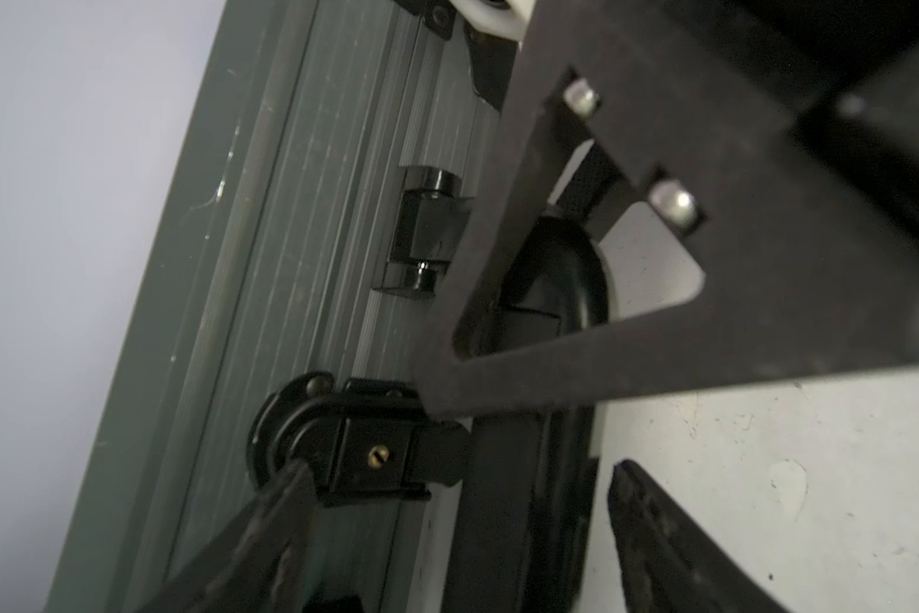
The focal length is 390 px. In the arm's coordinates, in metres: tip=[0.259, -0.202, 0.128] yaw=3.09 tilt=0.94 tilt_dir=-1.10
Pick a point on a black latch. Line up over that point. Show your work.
Black latch: pixel (365, 453)
Where the gripper would land: (469, 480)
Gap right in the picture ≈ -0.029 m
Gap up in the picture ≈ 0.003 m
Picture right, in the arm's axes = (cos(yaw), sin(yaw)) = (cos(3.09), sin(3.09)) = (-0.999, 0.052)
Picture up, in the arm's axes = (-sin(yaw), cos(yaw)) = (-0.052, -0.999)
Move = gap right * picture right + gap up * picture up = -0.029 * (-0.999, 0.052) + 0.003 * (-0.052, -0.999) = (0.029, -0.005) m
Target = tip + move = (0.259, -0.202) + (0.029, -0.005) = (0.288, -0.207) m
Distance to move = sqrt(0.029^2 + (-0.005)^2) = 0.029 m
Lined up to begin with (within 0.02 m)? 0.029 >= 0.02, so no
